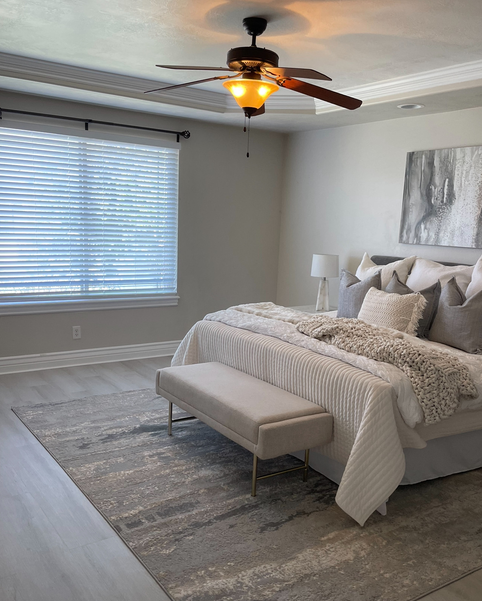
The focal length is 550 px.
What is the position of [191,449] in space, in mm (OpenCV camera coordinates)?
(-311, 929, 3386)

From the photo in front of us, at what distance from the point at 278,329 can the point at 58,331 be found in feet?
7.98

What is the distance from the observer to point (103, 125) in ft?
16.6

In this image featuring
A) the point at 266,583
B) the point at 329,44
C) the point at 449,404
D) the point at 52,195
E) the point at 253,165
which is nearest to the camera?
the point at 266,583

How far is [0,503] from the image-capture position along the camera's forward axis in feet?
8.75

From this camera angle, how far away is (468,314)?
3.45 m

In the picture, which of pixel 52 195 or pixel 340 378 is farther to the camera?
pixel 52 195

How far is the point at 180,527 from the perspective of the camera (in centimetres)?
252

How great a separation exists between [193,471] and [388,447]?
112 cm

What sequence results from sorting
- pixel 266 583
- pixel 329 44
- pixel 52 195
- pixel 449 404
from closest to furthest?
pixel 266 583
pixel 449 404
pixel 329 44
pixel 52 195

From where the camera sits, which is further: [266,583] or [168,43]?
[168,43]

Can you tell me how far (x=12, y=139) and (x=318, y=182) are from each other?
9.77 ft

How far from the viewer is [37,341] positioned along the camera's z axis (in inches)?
196

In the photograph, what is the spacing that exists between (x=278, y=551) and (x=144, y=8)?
9.30 ft

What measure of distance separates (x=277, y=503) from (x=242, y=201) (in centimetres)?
385

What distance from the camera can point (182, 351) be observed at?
4.18m

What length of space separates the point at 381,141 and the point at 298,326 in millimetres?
2411

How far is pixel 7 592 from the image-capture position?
6.64ft

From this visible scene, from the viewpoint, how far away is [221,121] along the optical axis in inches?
217

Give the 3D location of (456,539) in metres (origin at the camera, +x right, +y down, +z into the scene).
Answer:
(1.00, 1.11, 2.52)

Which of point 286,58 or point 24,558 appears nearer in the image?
point 24,558

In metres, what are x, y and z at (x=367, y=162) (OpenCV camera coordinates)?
(1.20, -1.31, 5.27)

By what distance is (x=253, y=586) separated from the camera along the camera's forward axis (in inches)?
83.6
